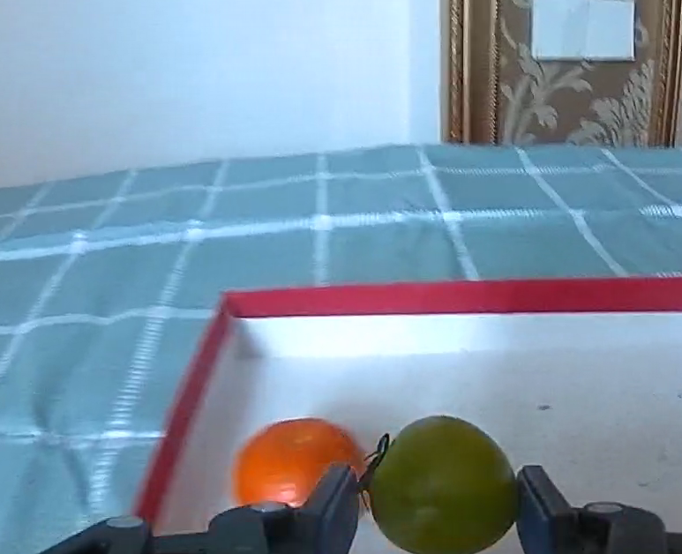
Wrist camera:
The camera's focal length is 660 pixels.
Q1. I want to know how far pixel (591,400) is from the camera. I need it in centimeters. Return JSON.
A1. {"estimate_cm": 26}

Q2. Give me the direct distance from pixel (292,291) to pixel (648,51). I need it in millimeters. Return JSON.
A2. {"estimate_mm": 796}

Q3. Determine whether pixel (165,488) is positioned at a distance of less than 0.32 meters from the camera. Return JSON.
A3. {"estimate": true}

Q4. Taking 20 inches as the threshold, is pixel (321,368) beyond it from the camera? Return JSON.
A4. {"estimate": false}

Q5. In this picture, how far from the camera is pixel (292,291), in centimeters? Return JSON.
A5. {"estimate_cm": 30}

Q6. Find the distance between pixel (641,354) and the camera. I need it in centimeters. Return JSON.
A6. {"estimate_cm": 28}

